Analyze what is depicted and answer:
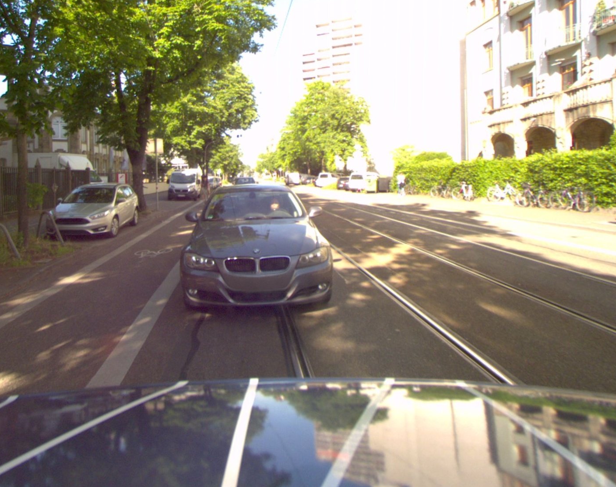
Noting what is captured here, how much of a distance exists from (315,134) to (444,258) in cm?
4083

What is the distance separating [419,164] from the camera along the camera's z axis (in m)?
27.3

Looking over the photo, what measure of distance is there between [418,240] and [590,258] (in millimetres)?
3192

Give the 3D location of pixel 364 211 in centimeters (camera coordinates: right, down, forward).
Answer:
(232, -146, 1785)

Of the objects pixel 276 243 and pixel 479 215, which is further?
pixel 479 215

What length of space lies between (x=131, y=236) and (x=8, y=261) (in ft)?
15.7

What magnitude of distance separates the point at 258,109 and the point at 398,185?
2057 centimetres

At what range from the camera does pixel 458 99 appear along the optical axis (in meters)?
37.2

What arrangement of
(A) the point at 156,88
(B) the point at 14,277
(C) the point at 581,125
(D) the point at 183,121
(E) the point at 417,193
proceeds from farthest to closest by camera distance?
(D) the point at 183,121 → (E) the point at 417,193 → (C) the point at 581,125 → (A) the point at 156,88 → (B) the point at 14,277

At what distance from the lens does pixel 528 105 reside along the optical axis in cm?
2268

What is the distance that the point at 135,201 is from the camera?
12927mm

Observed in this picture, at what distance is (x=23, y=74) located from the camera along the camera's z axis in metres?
6.32

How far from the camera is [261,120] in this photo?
40186 mm

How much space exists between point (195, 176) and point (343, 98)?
23005 millimetres

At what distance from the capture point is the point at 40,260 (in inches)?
294

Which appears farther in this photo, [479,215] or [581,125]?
[581,125]

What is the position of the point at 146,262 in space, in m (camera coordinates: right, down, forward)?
(-3.36, 0.37, 8.08)

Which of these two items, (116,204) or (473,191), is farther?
(473,191)

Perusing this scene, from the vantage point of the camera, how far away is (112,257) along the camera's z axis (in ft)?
28.6

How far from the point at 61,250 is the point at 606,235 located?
12.9 meters

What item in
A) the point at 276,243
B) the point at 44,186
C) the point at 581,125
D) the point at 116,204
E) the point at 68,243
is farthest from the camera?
the point at 581,125

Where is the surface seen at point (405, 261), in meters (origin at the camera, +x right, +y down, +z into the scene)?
(1.75, 0.27, 7.97)

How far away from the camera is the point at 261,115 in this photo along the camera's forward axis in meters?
42.7
